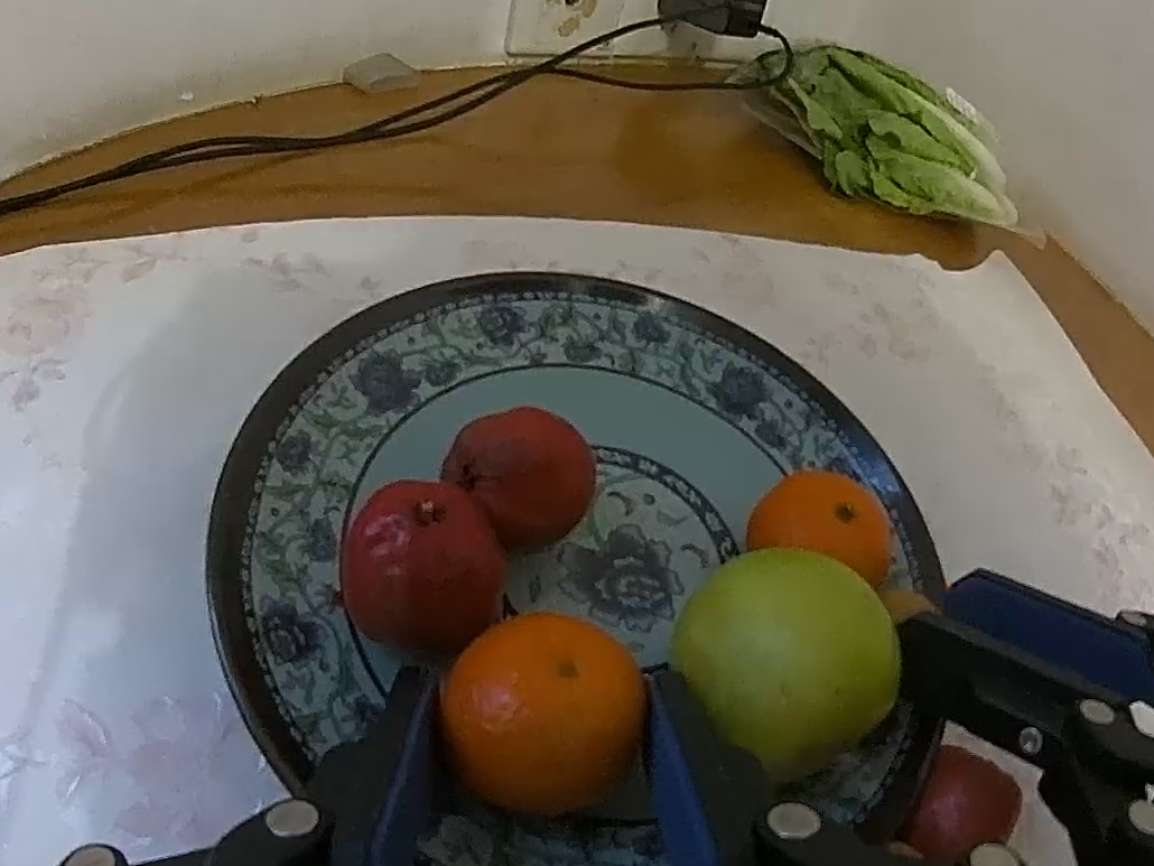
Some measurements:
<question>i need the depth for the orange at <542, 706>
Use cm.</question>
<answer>Roughly 10.5 centimetres.</answer>
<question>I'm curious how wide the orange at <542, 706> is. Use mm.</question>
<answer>34 millimetres or so.</answer>
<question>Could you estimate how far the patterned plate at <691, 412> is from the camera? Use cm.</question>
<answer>About 19.3 centimetres from the camera.</answer>
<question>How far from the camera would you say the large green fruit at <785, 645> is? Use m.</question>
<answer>Around 0.109 metres.</answer>
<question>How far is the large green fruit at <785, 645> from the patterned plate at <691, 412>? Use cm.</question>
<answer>My estimate is 9.8 centimetres.</answer>
